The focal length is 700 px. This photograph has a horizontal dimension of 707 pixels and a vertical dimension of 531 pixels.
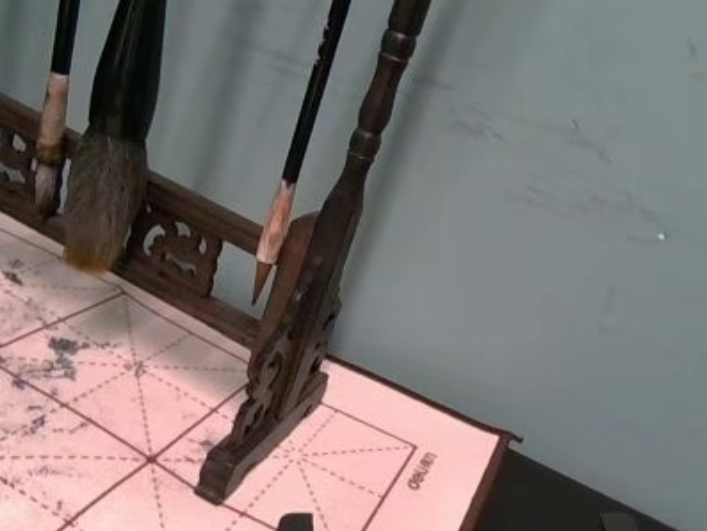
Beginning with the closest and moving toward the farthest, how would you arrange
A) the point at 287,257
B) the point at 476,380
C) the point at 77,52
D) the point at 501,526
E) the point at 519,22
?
the point at 287,257 < the point at 501,526 < the point at 519,22 < the point at 476,380 < the point at 77,52

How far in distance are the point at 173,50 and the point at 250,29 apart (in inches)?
2.10

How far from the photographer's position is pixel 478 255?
0.405 metres

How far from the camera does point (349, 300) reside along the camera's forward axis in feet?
1.451

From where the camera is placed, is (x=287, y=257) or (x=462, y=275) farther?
(x=462, y=275)

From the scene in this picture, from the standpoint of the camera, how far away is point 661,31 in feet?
1.114

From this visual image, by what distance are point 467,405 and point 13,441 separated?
24.8cm

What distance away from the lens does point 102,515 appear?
11.28 inches

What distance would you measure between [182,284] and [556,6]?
0.763 feet

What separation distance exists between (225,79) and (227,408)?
7.71 inches

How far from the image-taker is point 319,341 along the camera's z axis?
0.343m

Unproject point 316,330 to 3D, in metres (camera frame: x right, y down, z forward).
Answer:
(-0.017, 0.030, 0.326)

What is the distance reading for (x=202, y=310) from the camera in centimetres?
34.2

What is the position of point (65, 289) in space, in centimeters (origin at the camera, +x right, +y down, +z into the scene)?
(-16.5, 1.5, 42.0)

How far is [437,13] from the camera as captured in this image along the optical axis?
378mm

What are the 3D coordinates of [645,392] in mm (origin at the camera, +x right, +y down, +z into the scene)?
(169, 74, 388)

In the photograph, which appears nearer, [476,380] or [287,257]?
[287,257]

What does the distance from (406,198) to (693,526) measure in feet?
0.860

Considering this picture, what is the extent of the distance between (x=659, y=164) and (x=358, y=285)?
0.188 m

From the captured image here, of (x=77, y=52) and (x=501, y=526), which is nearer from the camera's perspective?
(x=501, y=526)

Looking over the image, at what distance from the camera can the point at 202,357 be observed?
15.87 inches

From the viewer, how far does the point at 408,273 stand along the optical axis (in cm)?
42.4

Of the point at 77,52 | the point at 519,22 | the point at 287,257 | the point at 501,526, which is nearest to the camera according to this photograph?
the point at 287,257
